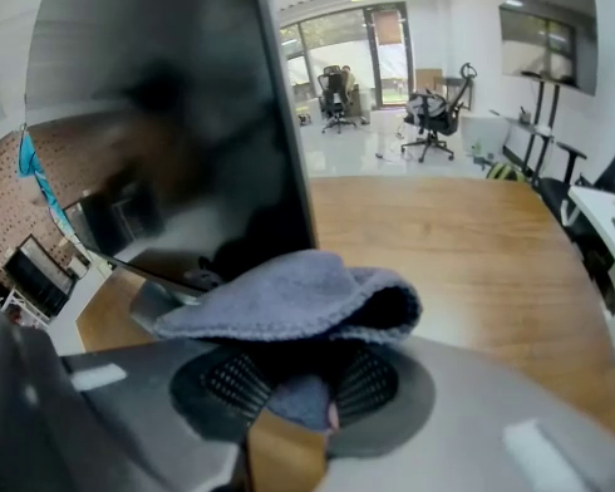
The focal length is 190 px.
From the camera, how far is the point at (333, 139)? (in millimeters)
2810 millimeters
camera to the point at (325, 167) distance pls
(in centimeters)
213.9 centimeters
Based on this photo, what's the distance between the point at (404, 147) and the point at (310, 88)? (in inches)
144.8 inches
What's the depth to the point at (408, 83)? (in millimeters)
3104 millimeters
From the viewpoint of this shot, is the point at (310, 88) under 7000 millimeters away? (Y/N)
Y
